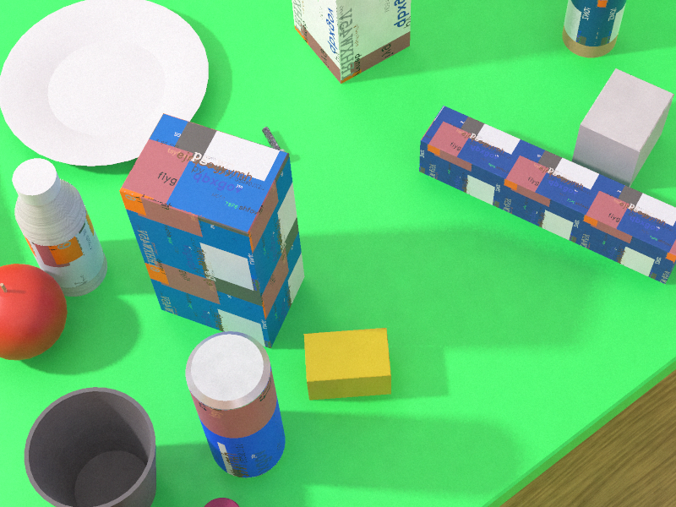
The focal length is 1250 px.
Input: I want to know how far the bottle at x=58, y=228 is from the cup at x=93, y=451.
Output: 6.3 inches
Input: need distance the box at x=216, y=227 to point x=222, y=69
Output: 11.9 inches
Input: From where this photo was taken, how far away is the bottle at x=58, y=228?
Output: 34.3 inches
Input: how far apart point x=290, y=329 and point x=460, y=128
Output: 8.0 inches
